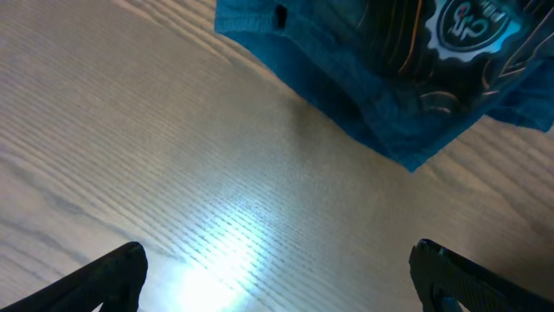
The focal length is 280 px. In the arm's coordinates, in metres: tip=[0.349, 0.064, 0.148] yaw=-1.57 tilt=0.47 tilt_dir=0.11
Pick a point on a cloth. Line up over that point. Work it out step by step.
Cloth: pixel (407, 66)
Going straight down, the gripper lands at: (287, 195)
Error right in the picture ≈ 0.078 m
Error up in the picture ≈ 0.094 m
Picture right, in the arm's axes = (cos(yaw), sin(yaw)) = (cos(-1.57), sin(-1.57)) = (0.001, -1.000)
Picture up, in the arm's axes = (-sin(yaw), cos(yaw)) = (1.000, 0.001)
Move = error right * picture right + error up * picture up = 0.078 * (0.001, -1.000) + 0.094 * (1.000, 0.001) = (0.094, -0.078) m
Goal = tip + move = (0.349, 0.064) + (0.094, -0.078) = (0.443, -0.014) m
Length of the move = sqrt(0.094^2 + (-0.078)^2) = 0.122 m
Already lined up (within 0.02 m)? 0.122 >= 0.02, so no
